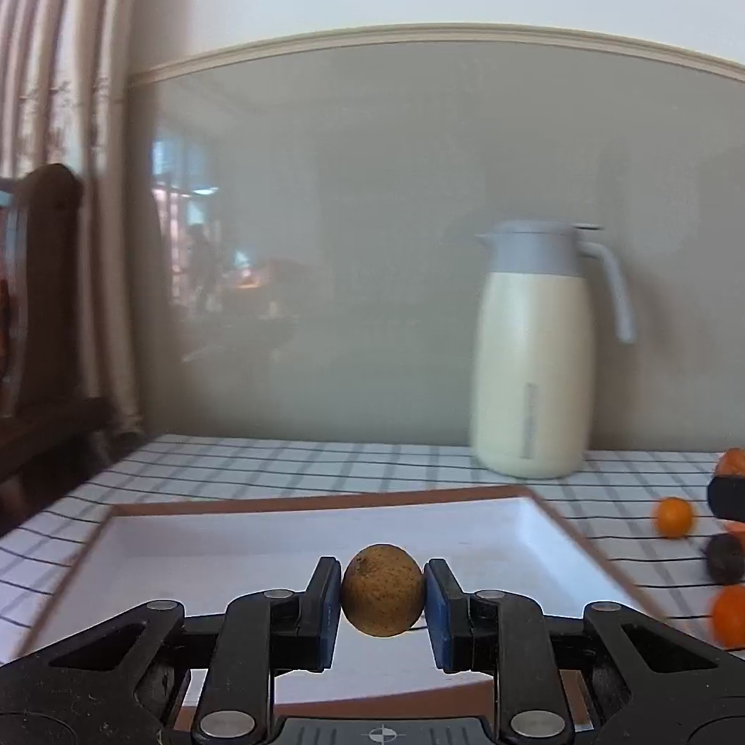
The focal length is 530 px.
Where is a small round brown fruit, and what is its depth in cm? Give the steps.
Position in the image: (382, 591)
Edges: (383, 544), (383, 637)
Size in pixels = 637 - 544 = 93 px
True size ≈ 2.3 cm
Depth = focal length · true size / size in pixels = 530 · 2.3 / 93 = 13.1 cm
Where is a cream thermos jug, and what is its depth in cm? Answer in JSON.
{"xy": [533, 352], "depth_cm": 51.7}
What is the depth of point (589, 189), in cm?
58.2
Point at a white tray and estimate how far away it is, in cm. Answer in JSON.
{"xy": [214, 543], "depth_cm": 38.7}
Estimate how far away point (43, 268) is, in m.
0.563
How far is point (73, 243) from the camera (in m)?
0.614
